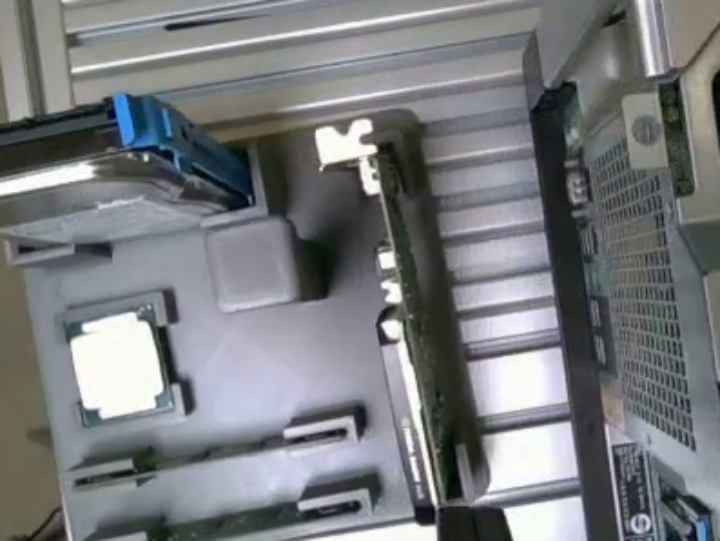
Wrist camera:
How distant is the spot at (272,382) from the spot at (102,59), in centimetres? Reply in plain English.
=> The actual distance between the spot at (102,59) and the spot at (272,382) is close to 19.9 centimeters.
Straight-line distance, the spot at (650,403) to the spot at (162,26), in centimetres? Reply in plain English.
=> A string stretched from the spot at (650,403) to the spot at (162,26) would measure 31.5 centimeters.
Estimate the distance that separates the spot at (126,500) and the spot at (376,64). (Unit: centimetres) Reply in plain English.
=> The estimated distance from the spot at (376,64) to the spot at (126,500) is 26.4 centimeters.
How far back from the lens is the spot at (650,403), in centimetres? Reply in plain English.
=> The camera is separated from the spot at (650,403) by 27.2 centimeters.
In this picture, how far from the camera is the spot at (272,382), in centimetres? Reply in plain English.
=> The z-distance from the camera to the spot at (272,382) is 37.5 centimeters.
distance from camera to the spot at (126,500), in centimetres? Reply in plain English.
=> Along the camera's viewing axis, the spot at (126,500) is 38.0 centimeters out.
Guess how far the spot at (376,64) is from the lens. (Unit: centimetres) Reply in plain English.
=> The camera is separated from the spot at (376,64) by 38.3 centimeters.
